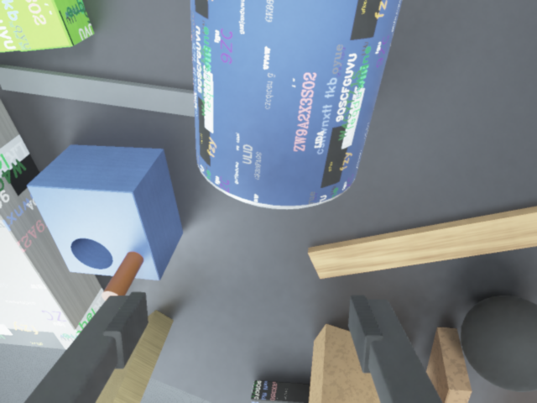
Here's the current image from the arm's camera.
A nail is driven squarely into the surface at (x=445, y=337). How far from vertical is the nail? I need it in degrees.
90 degrees
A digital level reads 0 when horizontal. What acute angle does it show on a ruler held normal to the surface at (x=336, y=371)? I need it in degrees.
0 degrees
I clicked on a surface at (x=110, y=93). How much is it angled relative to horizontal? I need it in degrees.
0 degrees
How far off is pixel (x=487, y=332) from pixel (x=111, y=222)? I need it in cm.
22.7 cm
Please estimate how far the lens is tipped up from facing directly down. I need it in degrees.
39 degrees
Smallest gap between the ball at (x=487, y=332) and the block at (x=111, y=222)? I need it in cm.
19.3 cm
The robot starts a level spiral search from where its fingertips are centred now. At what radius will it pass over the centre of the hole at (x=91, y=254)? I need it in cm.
11.4 cm
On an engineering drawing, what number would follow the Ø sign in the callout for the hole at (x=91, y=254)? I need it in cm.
2.6 cm
